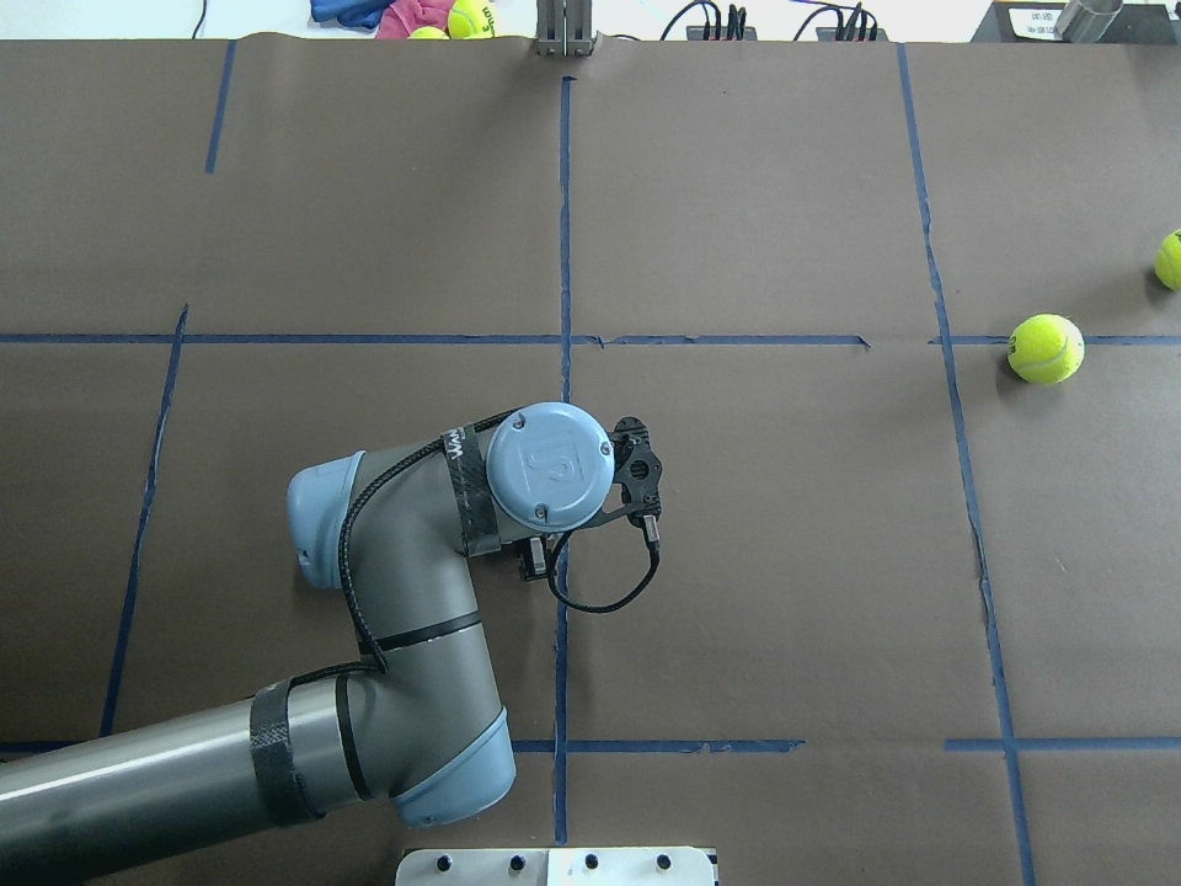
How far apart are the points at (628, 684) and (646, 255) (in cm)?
45.4
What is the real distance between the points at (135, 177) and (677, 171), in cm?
61.1
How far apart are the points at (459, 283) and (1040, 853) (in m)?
0.759
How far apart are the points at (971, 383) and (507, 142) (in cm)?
57.2
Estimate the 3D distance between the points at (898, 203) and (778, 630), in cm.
50.6
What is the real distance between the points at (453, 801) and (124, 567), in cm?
49.4
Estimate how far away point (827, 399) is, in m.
0.878
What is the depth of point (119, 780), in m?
0.467
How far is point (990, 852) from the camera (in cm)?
72.7
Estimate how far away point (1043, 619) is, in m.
0.799
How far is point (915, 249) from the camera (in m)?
0.938
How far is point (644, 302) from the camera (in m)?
0.917
